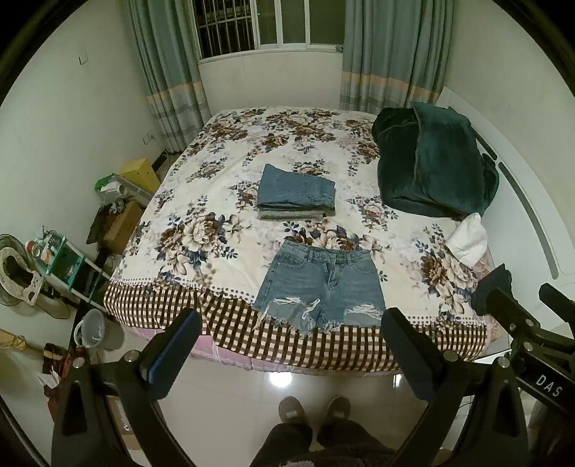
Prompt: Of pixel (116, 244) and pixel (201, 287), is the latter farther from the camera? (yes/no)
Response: no

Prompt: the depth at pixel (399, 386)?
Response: about 945 millimeters

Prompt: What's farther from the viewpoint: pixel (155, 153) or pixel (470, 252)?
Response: pixel (155, 153)

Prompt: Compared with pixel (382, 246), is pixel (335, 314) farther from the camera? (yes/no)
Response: no

